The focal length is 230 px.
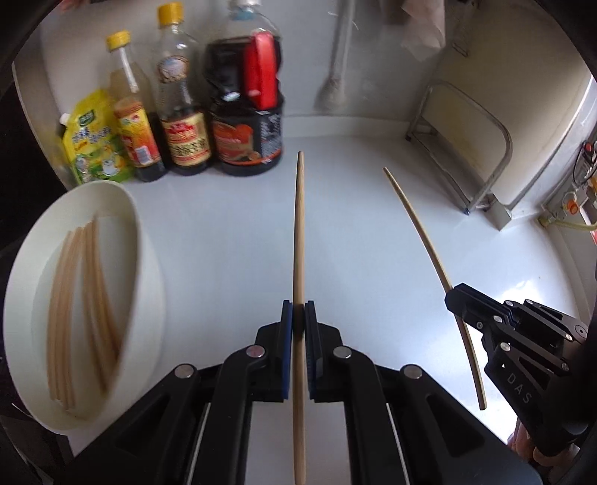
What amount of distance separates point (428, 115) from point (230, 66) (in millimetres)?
368

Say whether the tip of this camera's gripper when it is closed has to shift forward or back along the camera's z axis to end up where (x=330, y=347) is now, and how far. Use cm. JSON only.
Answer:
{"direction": "back", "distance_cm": 4.7}

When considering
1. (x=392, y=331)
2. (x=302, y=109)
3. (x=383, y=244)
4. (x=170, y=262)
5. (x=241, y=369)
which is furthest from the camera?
(x=302, y=109)

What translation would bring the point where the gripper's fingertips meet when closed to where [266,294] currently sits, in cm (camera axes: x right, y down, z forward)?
(-3.2, 1.0, 9.5)

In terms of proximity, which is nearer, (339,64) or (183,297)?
(183,297)

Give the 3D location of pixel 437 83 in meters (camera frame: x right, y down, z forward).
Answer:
(0.255, -0.304, 0.276)

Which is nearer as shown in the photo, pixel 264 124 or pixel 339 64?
pixel 264 124

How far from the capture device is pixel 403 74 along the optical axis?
293 millimetres

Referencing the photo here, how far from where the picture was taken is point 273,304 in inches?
8.67

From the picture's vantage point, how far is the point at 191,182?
301 millimetres

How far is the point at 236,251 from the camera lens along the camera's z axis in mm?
248

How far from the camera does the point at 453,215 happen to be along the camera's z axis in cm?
30.9

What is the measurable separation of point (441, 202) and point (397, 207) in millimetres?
99

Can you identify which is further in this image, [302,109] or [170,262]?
[302,109]

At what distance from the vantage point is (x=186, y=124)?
0.760 ft

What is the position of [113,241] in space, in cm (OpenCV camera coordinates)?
(-22.5, -1.0, 21.2)

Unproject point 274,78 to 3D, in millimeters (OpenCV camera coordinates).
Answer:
(-26, -189, 199)

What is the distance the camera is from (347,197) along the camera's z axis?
303 mm

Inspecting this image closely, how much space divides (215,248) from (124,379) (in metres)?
0.172

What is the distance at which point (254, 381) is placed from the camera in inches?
2.66

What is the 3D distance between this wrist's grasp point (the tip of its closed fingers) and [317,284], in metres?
0.106

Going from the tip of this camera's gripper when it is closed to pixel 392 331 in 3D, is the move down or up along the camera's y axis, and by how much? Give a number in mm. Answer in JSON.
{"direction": "down", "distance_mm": 49}

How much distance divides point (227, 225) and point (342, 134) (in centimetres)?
28.3

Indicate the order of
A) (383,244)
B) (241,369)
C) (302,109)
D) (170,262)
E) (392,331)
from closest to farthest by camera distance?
(241,369) < (392,331) < (170,262) < (383,244) < (302,109)

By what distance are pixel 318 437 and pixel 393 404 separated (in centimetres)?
14.8

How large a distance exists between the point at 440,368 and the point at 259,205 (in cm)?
29.3

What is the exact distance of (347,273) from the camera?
0.800 feet
